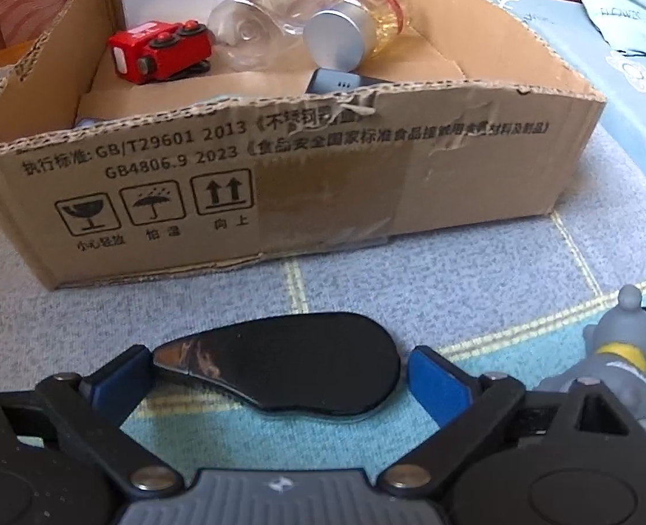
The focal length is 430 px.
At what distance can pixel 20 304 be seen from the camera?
153 mm

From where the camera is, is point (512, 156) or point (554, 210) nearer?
point (512, 156)

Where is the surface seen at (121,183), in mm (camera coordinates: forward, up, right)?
(124, 25, -64)

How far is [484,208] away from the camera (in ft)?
0.61

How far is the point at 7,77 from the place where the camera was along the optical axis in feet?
0.41

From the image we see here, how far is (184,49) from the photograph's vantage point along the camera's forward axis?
22.0 centimetres

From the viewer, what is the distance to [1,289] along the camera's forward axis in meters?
0.16

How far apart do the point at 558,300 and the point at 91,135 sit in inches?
7.88

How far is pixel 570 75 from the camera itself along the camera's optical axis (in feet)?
0.53

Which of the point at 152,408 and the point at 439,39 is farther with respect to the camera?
the point at 439,39

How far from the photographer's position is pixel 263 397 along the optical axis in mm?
133

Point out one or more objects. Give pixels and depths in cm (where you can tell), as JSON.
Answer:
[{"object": "cardboard box", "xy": [344, 173], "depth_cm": 14.7}, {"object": "silver-capped bottle", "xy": [355, 22], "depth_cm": 21.0}, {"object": "dog", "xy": [627, 364], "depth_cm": 12.0}, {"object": "clear jar", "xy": [268, 17]}, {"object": "red toy car", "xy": [161, 54], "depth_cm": 21.0}]

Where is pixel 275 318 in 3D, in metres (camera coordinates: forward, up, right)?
(0.146, -0.019, -0.016)

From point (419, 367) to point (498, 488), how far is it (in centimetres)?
7.6

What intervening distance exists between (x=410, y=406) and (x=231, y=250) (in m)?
0.09

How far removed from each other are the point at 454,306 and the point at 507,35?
0.15 metres

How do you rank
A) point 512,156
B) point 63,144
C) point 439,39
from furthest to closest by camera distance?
point 439,39, point 512,156, point 63,144

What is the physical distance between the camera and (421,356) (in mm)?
131
